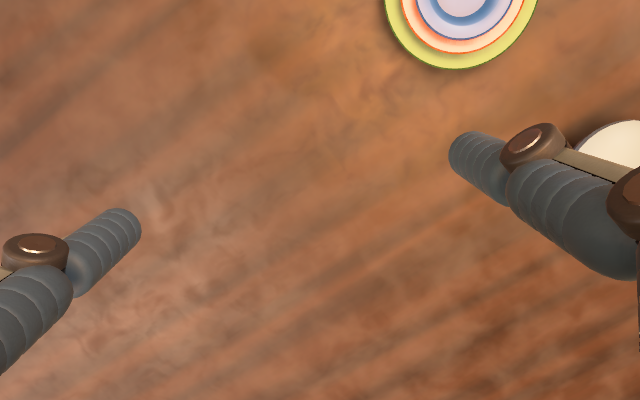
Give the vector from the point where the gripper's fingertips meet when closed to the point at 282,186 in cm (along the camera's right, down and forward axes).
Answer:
(-3.2, -4.2, 23.1)

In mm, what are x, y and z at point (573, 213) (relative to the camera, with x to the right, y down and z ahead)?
(46, 2, 79)

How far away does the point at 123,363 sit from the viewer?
1.489ft

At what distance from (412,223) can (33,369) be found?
1.364ft

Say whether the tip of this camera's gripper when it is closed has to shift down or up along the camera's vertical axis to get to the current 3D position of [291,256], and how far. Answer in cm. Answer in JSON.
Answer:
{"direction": "down", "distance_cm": 2.4}

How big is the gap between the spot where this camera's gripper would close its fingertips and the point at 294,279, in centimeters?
26.6

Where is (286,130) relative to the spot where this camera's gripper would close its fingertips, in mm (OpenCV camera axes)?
(-27, -90, 216)

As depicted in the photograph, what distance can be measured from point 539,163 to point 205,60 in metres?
0.32

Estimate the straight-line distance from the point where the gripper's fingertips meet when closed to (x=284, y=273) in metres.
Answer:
0.26

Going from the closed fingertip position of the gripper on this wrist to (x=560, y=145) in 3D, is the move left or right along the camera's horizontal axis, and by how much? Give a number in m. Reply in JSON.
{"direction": "right", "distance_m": 0.059}

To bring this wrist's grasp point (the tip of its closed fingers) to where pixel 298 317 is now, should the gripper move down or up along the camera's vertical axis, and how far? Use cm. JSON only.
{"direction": "down", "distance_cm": 8.7}

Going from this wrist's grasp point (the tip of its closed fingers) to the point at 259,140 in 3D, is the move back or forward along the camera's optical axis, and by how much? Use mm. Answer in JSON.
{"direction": "forward", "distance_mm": 218}

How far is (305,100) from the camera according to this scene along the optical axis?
37.2 cm

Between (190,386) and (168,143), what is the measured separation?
10.20 inches

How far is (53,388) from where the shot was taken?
0.46 m

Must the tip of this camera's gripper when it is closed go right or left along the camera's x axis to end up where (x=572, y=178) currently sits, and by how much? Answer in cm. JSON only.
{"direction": "right", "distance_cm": 5.2}

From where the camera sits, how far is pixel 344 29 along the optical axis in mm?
355

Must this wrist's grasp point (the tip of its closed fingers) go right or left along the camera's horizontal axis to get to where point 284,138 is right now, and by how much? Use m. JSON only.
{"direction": "left", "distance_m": 0.029}

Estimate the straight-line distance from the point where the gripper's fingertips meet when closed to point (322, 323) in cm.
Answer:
29.2

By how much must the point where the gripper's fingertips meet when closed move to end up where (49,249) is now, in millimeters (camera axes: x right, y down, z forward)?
(-68, -17, -50)
